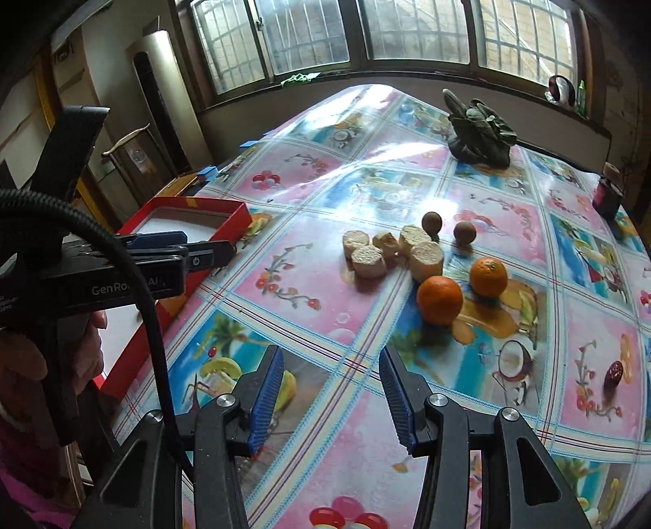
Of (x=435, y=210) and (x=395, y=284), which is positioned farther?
(x=435, y=210)

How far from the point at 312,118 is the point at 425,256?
0.398 metres

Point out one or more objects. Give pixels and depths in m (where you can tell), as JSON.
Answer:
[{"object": "dark jar", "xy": [608, 195]}, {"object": "dark date", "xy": [613, 372]}, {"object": "dark leafy plant", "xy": [480, 134], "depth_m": 0.298}]

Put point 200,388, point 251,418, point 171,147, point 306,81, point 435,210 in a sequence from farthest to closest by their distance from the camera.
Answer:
point 171,147 → point 306,81 → point 435,210 → point 200,388 → point 251,418

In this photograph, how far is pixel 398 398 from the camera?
0.271 feet

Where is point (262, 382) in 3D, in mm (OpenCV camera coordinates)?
(-24, 35, 86)

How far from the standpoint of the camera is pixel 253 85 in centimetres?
128.8

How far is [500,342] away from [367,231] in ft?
0.540

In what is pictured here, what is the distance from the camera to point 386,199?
28.1cm

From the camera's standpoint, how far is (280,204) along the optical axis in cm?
31.7

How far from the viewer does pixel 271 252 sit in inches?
10.11

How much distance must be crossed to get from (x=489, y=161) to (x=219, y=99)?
6.896 feet

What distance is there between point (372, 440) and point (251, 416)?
0.095 metres

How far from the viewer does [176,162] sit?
4.868 ft

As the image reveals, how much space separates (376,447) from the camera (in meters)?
0.128

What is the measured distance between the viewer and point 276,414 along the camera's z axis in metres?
0.151

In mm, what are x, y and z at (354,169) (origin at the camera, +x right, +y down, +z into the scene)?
(40, -182, 350)

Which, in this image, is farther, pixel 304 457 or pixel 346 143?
pixel 346 143
